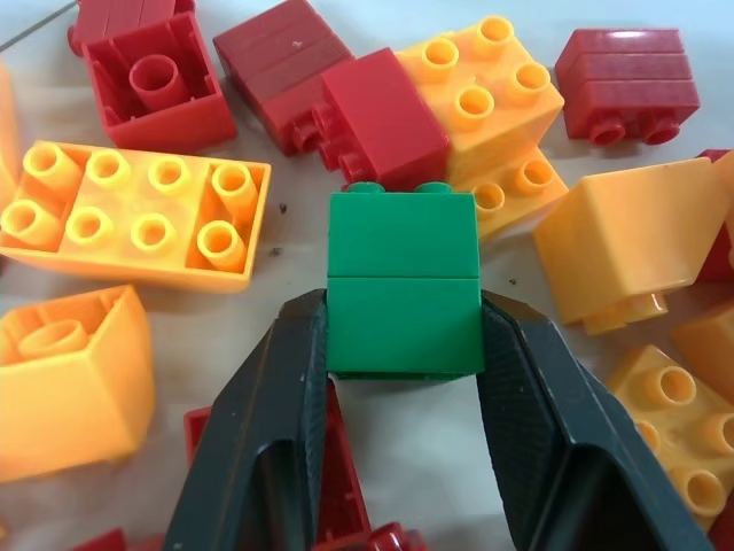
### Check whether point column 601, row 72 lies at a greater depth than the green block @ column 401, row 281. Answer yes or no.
Yes

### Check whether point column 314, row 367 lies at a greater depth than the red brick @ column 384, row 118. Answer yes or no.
No

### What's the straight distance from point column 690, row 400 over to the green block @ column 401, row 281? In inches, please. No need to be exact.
Roughly 3in.

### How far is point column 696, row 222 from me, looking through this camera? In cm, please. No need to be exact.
Estimated at 10cm.

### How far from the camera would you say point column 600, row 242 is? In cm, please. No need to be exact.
10cm.

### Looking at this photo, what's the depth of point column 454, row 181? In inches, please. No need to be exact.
Roughly 5in from the viewpoint.

